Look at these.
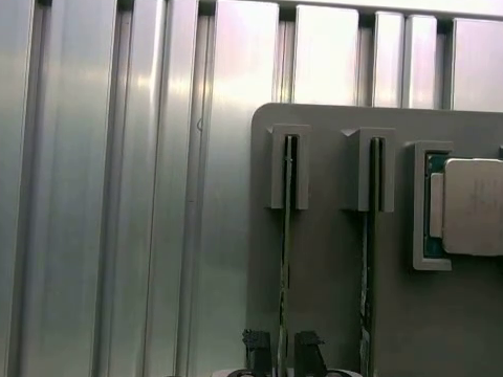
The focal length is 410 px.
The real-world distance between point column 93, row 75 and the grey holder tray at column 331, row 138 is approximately 11.9 cm.
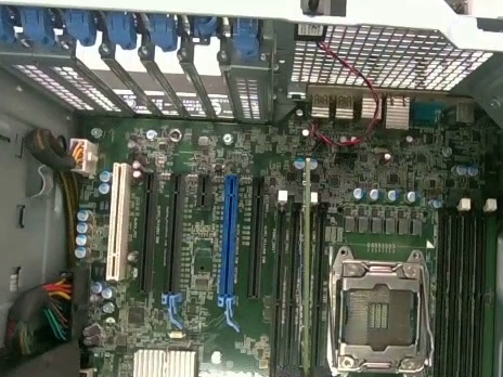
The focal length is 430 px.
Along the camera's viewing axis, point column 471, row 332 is 30.7 cm out.
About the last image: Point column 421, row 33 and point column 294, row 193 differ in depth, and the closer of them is point column 421, row 33.
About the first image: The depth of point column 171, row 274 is 19.9 cm.
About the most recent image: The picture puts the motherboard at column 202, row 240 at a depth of 32.7 cm.
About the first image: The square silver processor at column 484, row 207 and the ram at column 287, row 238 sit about 8.9 cm from each other.
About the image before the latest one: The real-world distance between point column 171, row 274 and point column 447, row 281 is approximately 13.1 cm.
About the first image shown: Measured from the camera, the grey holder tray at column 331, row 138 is 19.4 cm away.
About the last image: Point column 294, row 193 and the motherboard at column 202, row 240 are 7.9 cm apart.
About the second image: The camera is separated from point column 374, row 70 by 26.9 cm.
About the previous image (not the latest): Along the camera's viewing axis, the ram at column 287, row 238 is 17.2 cm out.
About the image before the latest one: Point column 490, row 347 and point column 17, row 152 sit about 24.4 cm from each other.
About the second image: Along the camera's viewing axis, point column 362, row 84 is 29.6 cm out.
